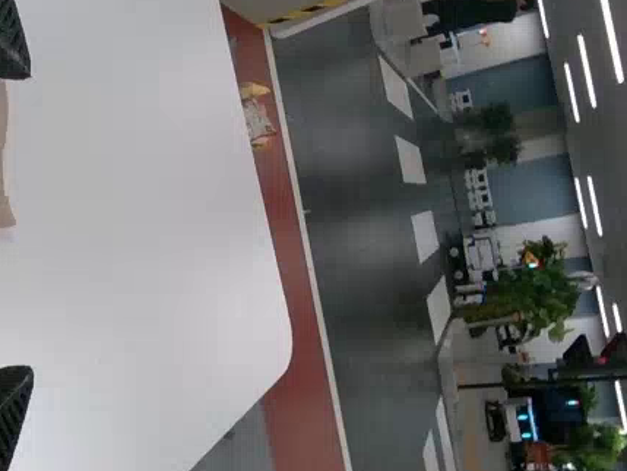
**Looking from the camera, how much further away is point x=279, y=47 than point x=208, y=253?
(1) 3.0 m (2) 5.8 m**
1

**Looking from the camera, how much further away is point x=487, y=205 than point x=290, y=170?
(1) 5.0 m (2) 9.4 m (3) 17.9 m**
2

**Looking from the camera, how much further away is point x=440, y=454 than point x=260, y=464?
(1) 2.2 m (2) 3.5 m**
2

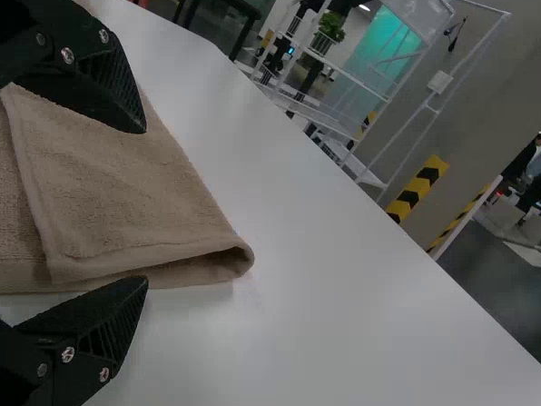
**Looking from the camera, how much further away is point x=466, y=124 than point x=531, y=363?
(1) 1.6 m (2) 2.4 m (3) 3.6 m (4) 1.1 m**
1

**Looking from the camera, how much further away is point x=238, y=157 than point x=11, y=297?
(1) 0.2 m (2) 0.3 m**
2

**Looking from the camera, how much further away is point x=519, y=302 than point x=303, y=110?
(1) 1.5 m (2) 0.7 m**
1

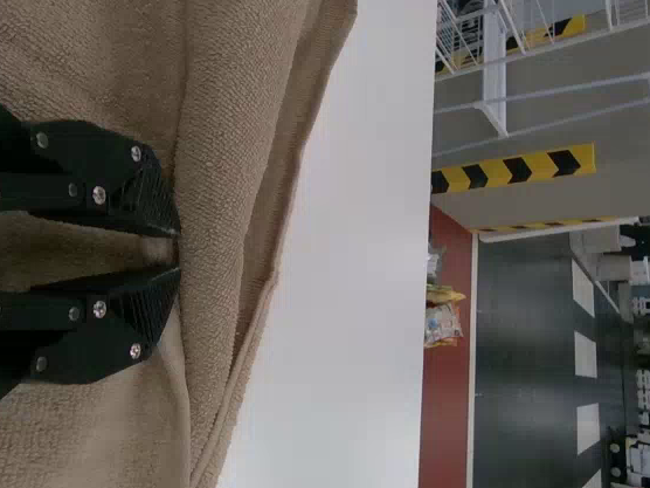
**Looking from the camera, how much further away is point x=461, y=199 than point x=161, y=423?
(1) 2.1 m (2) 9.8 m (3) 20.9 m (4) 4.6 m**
1

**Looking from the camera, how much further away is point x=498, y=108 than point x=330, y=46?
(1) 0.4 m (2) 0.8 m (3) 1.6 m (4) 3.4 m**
3

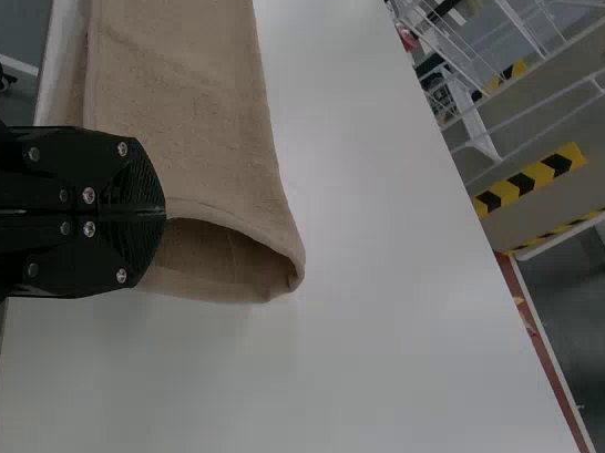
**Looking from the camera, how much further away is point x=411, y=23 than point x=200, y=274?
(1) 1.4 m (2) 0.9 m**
1

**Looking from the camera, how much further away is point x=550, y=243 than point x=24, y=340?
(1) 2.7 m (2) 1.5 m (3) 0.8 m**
1

